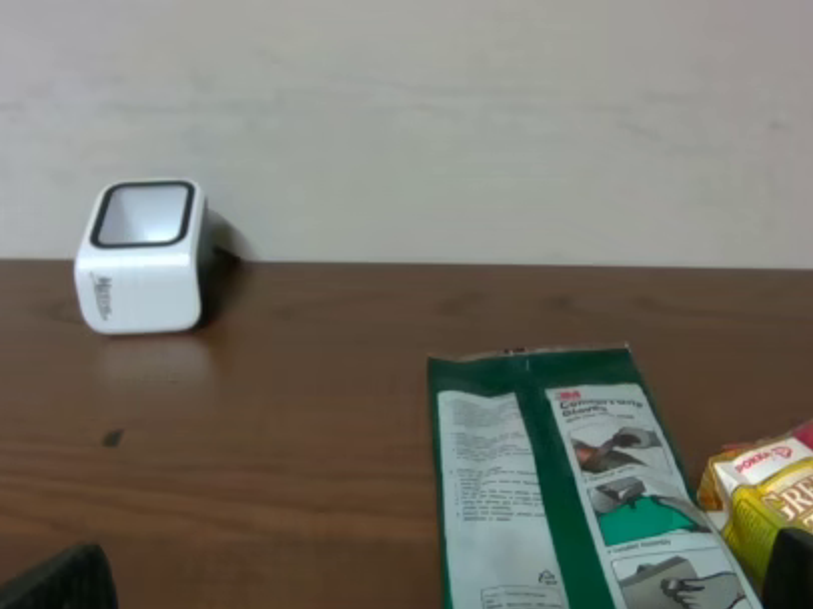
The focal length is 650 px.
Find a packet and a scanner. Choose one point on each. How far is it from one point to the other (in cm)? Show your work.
Packet: pixel (593, 541), depth: about 30.2 cm
Scanner: pixel (147, 255), depth: about 47.6 cm
Offset across the image: about 32.6 cm
Depth offset = 47.6 - 30.2 = 17.4 cm
Total distance = sqrt(offset across the image^2 + depth offset^2) = sqrt(32.6^2 + 17.4^2) = 37.0 cm
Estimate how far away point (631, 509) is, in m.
0.318
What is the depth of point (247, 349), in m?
0.484
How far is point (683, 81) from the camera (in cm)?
53.4
